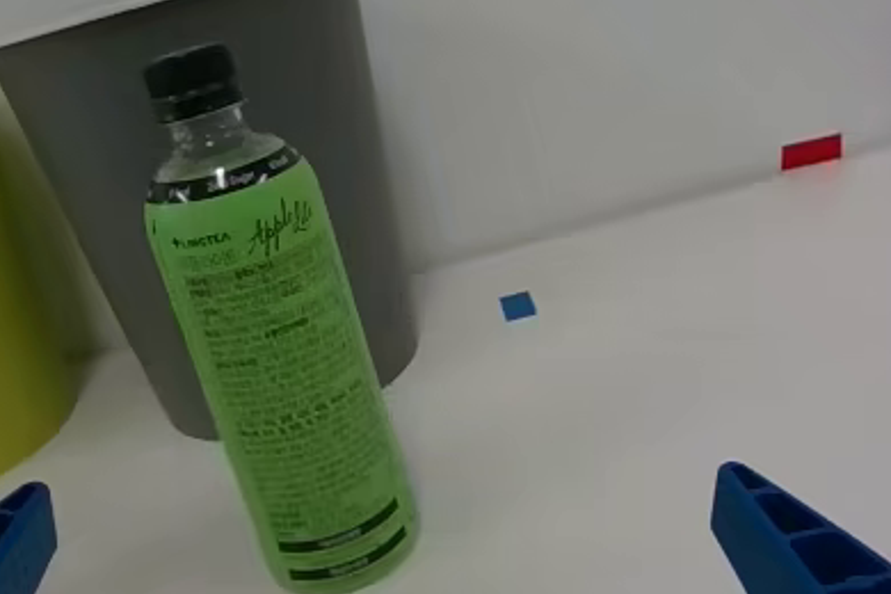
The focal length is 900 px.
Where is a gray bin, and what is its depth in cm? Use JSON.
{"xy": [302, 58], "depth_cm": 42.3}
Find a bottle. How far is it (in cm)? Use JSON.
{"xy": [250, 254], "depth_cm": 29.6}
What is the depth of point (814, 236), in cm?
53.5
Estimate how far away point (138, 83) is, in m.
0.396
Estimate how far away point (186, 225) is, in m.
0.295
